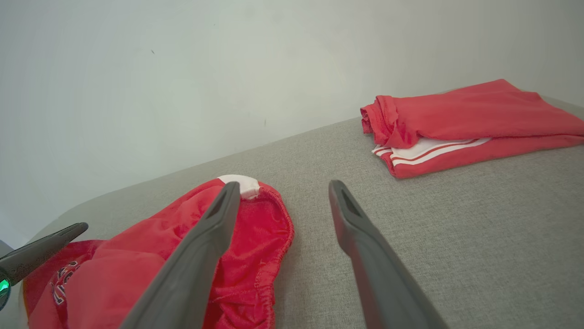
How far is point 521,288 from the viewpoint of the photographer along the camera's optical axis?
0.432ft

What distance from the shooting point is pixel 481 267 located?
0.148m

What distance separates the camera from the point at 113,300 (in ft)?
0.455

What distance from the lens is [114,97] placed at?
1.863ft

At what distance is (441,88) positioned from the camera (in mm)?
533

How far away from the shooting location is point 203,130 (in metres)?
0.606

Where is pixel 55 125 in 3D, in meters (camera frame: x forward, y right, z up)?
(0.610, -0.684, 0.157)

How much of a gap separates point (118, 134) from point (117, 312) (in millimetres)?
653

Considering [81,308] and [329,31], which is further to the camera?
[329,31]

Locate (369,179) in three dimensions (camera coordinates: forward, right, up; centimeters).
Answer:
(24.9, 8.6, 0.1)

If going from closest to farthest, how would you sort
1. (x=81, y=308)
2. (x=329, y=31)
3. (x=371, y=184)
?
1. (x=81, y=308)
2. (x=371, y=184)
3. (x=329, y=31)

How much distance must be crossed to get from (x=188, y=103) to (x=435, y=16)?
1.982ft

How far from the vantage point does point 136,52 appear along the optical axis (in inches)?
20.26

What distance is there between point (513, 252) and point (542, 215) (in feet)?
0.146

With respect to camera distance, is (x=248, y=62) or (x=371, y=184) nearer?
(x=371, y=184)

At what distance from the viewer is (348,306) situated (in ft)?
0.512

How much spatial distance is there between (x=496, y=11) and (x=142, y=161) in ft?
3.155

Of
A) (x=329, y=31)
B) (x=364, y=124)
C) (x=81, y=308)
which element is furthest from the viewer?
(x=329, y=31)

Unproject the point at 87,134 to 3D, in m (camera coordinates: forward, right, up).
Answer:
(0.620, -0.590, 0.134)

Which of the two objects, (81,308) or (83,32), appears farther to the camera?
(83,32)

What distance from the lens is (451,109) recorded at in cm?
26.6

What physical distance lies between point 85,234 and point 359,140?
46.9cm

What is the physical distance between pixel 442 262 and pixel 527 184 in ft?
0.376
